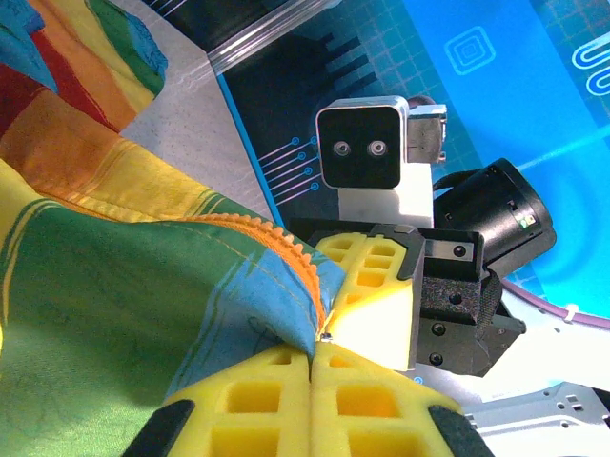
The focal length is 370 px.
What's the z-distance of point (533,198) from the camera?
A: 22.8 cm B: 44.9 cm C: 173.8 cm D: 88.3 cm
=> A
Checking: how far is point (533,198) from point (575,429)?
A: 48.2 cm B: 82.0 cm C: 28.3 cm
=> C
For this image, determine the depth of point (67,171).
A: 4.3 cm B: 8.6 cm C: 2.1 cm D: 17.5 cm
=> D
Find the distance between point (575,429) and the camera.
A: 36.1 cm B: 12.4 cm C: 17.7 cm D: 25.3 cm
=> A
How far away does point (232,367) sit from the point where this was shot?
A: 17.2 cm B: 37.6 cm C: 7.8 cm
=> C
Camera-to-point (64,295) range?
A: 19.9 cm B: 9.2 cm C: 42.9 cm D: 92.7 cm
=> B
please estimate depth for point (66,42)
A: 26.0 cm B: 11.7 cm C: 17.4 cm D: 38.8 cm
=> D
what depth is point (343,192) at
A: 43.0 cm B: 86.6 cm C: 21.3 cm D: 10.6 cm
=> C
